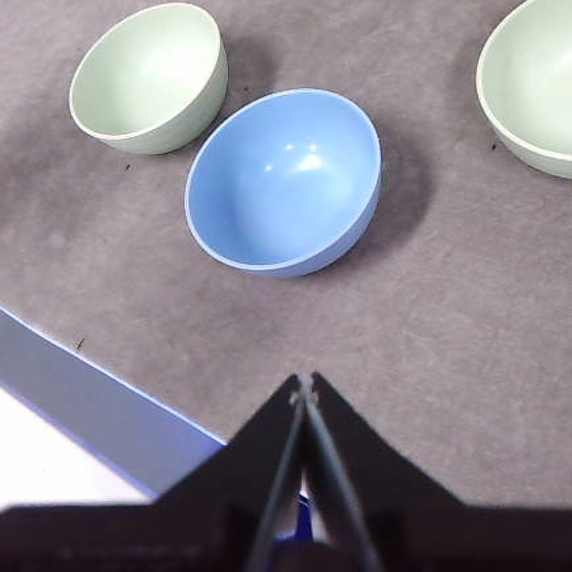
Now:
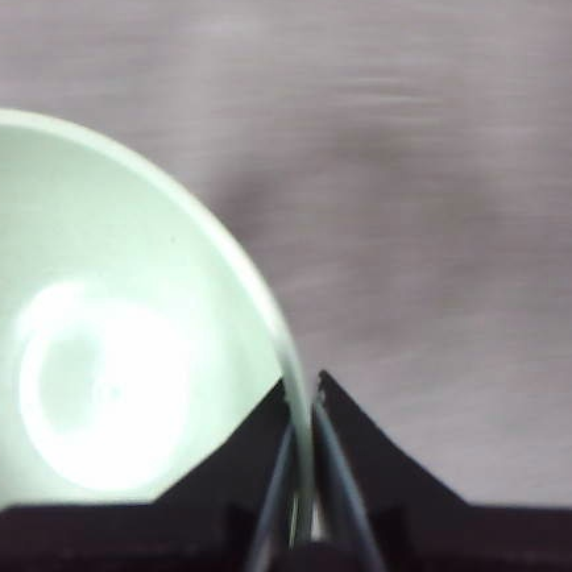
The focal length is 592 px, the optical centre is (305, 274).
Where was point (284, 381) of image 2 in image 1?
on the gripper
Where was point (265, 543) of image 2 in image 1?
on the gripper
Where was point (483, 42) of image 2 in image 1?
out of view
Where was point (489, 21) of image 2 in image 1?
out of view
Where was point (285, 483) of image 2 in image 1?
on the gripper
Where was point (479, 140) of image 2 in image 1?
out of view
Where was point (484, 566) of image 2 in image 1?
on the gripper
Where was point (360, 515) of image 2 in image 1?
on the gripper
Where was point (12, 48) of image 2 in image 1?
out of view
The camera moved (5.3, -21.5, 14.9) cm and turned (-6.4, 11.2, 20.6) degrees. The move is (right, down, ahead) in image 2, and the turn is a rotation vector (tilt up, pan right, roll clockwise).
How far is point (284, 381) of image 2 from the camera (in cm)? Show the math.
In image 1: it moves with the camera, so can't triangulate
Depth by eye ≈ 12.2 cm
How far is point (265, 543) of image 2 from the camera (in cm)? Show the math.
In image 1: it moves with the camera, so can't triangulate
Depth by eye ≈ 8.2 cm
